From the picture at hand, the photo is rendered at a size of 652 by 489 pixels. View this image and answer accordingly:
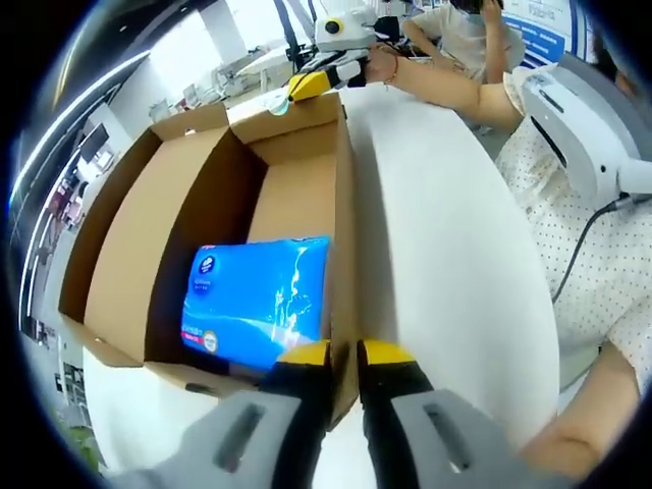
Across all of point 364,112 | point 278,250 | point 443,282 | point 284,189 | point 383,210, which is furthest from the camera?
point 364,112

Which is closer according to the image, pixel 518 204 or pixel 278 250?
pixel 278 250

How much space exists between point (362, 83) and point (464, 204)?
9.19 inches

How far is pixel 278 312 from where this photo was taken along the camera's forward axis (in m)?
0.128

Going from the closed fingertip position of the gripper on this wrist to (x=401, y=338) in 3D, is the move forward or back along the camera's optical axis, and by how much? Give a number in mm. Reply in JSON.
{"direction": "forward", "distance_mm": 36}

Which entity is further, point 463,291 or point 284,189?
point 284,189

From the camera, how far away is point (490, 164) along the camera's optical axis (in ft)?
0.754

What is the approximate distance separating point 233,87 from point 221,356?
3.925m

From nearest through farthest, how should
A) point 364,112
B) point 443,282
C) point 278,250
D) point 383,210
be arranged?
1. point 278,250
2. point 443,282
3. point 383,210
4. point 364,112

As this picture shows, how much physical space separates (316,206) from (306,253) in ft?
0.348

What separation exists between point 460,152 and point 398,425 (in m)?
0.316

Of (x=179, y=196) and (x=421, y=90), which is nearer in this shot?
(x=179, y=196)

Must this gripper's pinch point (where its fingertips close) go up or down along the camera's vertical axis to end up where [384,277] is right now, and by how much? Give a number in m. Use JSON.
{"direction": "up", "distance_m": 0.023}

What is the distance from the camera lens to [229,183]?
230 mm

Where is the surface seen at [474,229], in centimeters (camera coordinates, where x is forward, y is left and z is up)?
(19.3, -14.0, 1.9)

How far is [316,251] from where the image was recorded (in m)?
0.146

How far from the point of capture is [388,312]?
174 mm

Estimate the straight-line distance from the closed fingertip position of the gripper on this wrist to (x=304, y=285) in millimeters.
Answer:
35

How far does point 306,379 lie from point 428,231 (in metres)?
0.179

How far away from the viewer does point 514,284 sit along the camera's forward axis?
0.157 meters

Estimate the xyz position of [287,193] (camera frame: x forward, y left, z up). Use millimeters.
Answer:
(258, 67, 69)

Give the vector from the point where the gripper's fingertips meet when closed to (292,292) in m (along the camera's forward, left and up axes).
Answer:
(0.009, 0.028, 0.021)

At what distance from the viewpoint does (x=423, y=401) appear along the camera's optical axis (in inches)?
2.17

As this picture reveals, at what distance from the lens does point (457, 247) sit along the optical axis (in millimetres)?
188

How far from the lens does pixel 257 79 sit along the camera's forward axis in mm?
2461

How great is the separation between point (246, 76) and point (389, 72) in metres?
3.634

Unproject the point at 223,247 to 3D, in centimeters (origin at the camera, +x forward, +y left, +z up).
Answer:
(16.5, 10.1, 0.1)
